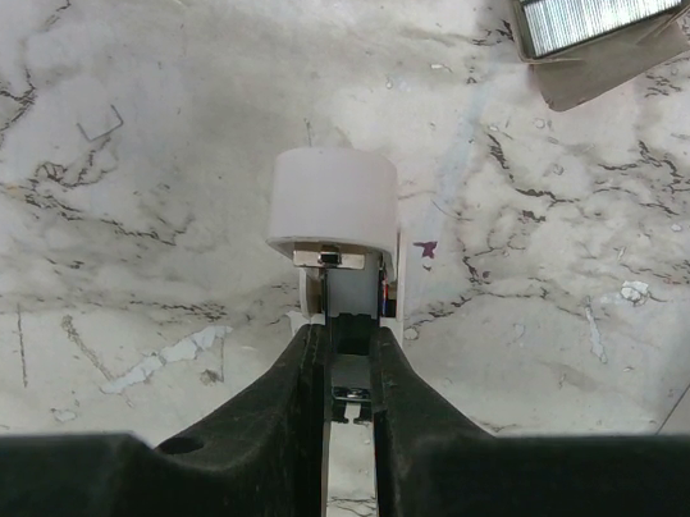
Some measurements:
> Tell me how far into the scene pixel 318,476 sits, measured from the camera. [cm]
10.7cm.
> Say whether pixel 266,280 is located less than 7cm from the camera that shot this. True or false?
False.
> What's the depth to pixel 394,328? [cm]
15.6cm.
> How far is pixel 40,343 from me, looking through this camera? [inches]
7.5in.
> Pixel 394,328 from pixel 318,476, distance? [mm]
57mm.
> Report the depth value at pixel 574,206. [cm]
15.2cm.
